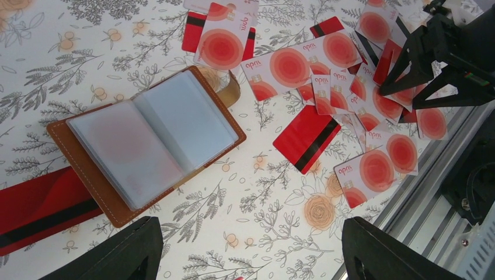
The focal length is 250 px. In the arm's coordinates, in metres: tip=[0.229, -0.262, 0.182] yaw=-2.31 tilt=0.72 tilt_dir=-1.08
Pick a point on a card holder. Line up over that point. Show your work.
Card holder: at (110, 202)
Spot straight below the gripper: (206, 212)
Gap right in the picture ≈ -0.082 m
Gap up in the picture ≈ 0.010 m
Picture right, in the arm's axes = (cos(yaw), sin(yaw)) = (cos(-2.31), sin(-2.31)) = (-0.674, -0.739)
Picture up, in the arm's axes = (-sin(yaw), cos(yaw)) = (0.739, -0.674)
Move = gap right × picture right + gap up × picture up = -0.082 × (-0.674, -0.739) + 0.010 × (0.739, -0.674) = (0.063, 0.054) m
Target = tip + move = (0.229, -0.262) + (0.063, 0.054) = (0.292, -0.208) m
Length of the move = √(0.063² + 0.054²) = 0.083 m
Lined up before the move (within 0.02 m)? 0.083 ≥ 0.02, so no
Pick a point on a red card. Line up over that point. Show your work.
Red card: at (195, 23)
Spot straight below the gripper: (206, 212)
Gap right in the picture ≈ -0.020 m
Gap up in the picture ≈ 0.218 m
Picture right, in the arm's axes = (cos(yaw), sin(yaw)) = (cos(-2.31), sin(-2.31)) = (-0.674, -0.739)
Picture up, in the arm's axes = (-sin(yaw), cos(yaw)) = (0.739, -0.674)
Move = gap right × picture right + gap up × picture up = -0.020 × (-0.674, -0.739) + 0.218 × (0.739, -0.674) = (0.175, -0.132) m
Target = tip + move = (0.229, -0.262) + (0.175, -0.132) = (0.404, -0.394) m
Length of the move = √(0.175² + (-0.132)²) = 0.219 m
Lined up before the move (within 0.02 m)? 0.219 ≥ 0.02, so no
